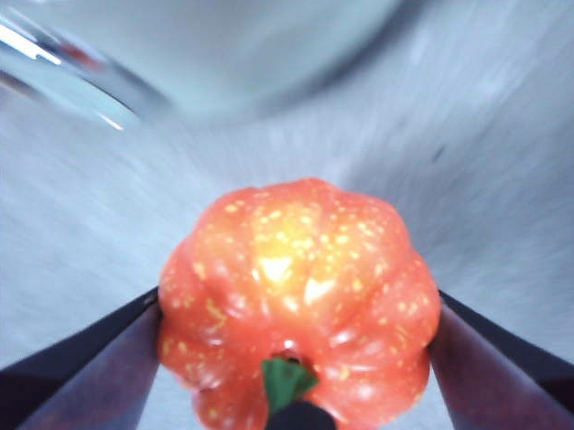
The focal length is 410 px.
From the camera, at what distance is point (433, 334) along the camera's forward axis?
0.102m

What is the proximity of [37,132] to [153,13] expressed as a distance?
0.177 m

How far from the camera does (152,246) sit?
0.242 m

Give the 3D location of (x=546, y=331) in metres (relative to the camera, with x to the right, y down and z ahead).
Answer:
(0.135, 0.061, 0.212)

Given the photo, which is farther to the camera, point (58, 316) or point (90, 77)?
point (58, 316)

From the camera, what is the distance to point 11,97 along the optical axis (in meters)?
0.250

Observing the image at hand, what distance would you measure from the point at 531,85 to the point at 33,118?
27.8cm

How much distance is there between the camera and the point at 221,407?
9.9 centimetres

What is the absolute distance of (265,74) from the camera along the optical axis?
6.67 inches

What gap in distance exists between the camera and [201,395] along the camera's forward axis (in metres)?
0.102

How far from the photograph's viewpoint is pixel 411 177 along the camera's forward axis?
0.721 ft

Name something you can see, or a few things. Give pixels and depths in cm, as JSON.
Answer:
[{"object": "pumpkin", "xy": [299, 300], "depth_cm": 9.0}]

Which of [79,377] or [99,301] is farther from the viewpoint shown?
[99,301]

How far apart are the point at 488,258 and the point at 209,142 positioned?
0.539 ft

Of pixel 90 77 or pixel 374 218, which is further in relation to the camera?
pixel 90 77

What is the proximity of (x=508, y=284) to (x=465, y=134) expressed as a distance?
3.24 inches

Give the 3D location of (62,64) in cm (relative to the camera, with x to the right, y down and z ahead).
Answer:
(-6.9, -4.7, 12.9)

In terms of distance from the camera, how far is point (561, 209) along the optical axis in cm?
21.0
